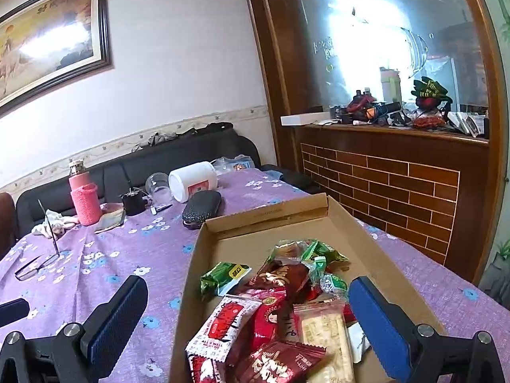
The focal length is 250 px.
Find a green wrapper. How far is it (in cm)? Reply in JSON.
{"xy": [223, 275], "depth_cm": 25.6}
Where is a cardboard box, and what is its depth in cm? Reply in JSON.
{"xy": [243, 237], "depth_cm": 38.6}
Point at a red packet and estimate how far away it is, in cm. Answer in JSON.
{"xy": [279, 363], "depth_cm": 14.6}
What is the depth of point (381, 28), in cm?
74.7
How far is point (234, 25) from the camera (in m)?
1.63
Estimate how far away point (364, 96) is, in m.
0.96
